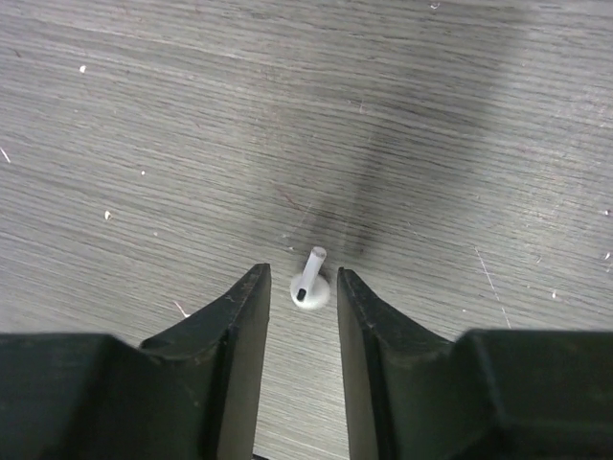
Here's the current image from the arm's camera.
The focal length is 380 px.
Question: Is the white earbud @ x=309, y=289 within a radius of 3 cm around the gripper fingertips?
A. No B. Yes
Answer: B

